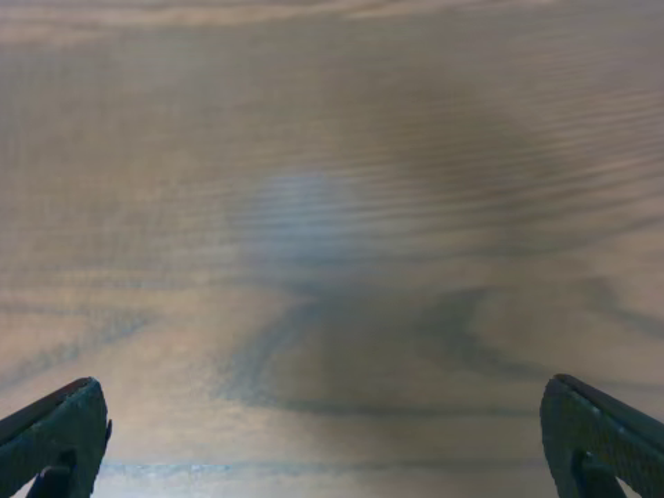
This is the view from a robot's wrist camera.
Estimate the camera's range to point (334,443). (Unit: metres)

0.188

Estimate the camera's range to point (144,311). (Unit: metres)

0.206

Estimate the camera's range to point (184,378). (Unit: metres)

0.196

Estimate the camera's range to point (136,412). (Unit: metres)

0.190

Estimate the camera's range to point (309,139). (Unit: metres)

0.242

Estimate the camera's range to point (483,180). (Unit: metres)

0.235

